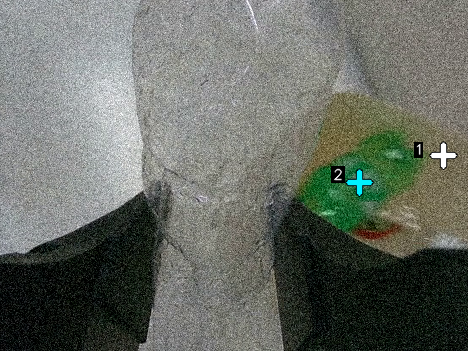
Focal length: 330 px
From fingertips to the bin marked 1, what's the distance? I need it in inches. About 10.4in straight-line.
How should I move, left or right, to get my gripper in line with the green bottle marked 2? The green bottle marked 2? right.
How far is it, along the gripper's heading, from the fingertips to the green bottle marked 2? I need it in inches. 2.9in in the pointing direction.
